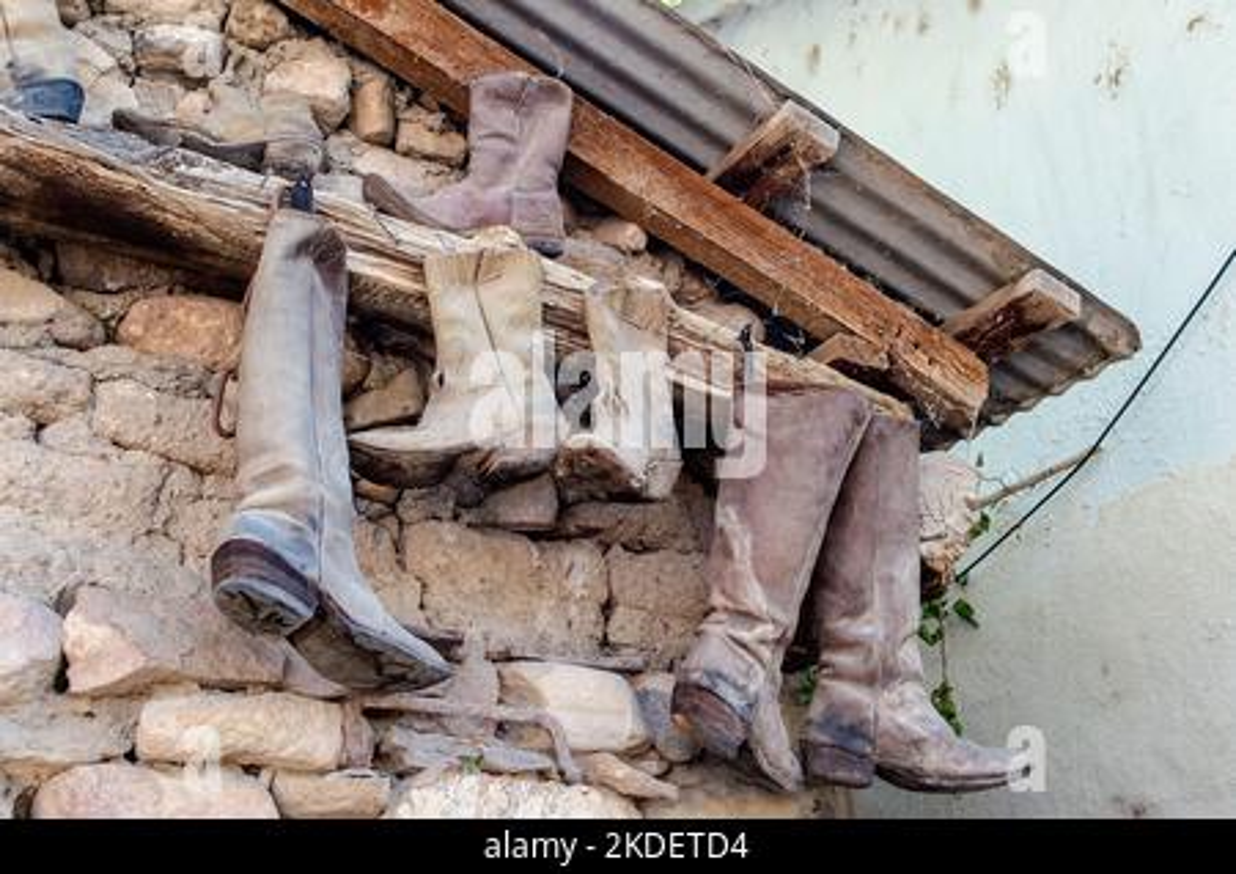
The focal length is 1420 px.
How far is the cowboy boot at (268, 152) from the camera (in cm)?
254.9
